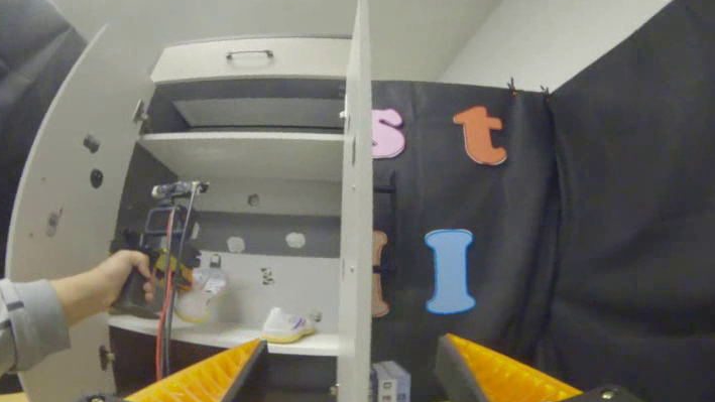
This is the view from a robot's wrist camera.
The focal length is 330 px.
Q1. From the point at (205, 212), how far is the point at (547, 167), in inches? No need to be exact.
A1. 49 in

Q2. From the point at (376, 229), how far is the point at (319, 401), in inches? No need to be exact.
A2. 26 in

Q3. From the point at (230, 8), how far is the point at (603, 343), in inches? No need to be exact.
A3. 115 in

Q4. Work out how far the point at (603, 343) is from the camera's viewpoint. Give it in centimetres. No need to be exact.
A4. 73 cm

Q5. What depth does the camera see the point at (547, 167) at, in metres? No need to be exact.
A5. 1.12 m

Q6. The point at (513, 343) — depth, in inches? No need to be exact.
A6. 39 in

